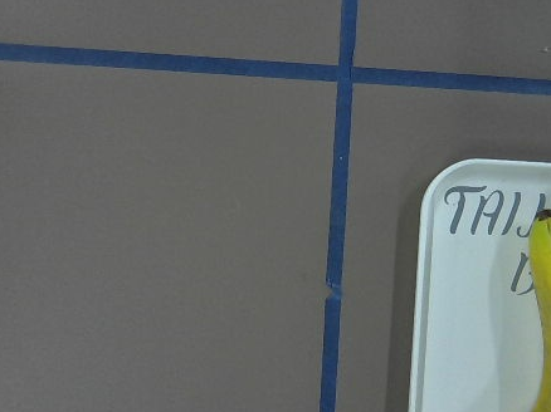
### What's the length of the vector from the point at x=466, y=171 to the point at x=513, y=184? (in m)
0.034 m

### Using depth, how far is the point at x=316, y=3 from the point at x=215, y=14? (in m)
0.062 m

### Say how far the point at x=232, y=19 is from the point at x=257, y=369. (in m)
0.217 m

